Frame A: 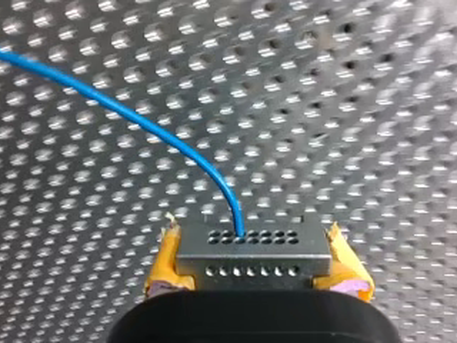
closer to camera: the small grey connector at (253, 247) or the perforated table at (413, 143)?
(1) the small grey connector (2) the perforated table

1

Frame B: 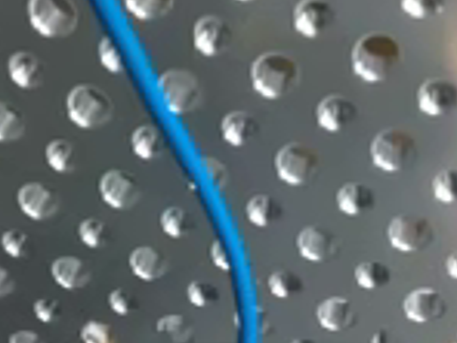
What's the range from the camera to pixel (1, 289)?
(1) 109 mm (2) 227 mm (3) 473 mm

2

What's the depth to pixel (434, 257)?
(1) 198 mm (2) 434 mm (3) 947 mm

1

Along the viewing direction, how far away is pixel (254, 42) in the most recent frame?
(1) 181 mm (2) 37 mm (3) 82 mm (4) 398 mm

1

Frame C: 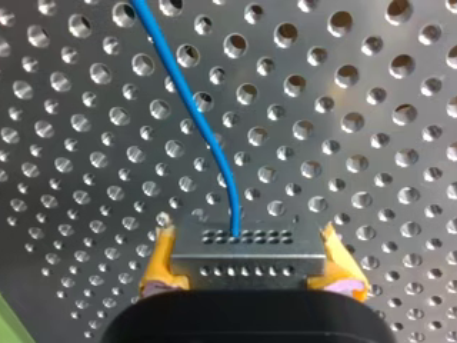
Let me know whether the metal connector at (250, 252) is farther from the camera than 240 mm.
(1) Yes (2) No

2

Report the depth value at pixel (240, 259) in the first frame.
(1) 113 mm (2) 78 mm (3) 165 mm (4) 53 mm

1

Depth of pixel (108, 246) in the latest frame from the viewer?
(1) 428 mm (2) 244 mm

2

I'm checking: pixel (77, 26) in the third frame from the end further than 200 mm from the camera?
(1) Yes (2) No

1

